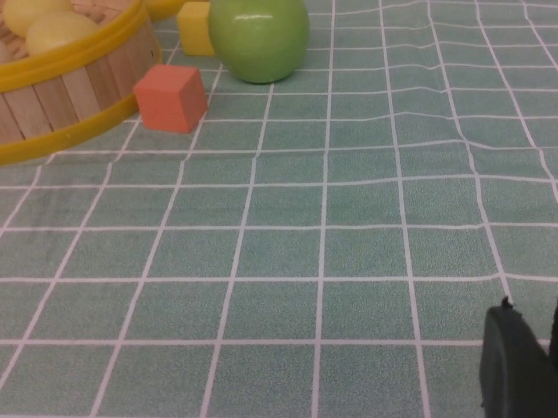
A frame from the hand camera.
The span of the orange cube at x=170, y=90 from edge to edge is 52 millimeters.
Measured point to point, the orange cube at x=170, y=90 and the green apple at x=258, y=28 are 88 millimeters apart.
